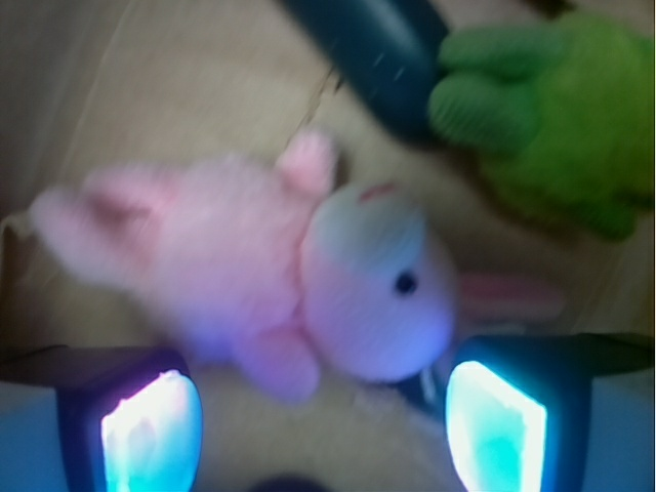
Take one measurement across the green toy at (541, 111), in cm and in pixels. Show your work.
Physical size ≈ 4.0 cm
Opposite edges: (541, 221), (542, 24)
Size in the image = √((542 − 541)² + (221 − 24)²) = 197 px
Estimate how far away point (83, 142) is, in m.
0.091
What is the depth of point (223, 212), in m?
0.061
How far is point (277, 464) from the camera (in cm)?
9.6
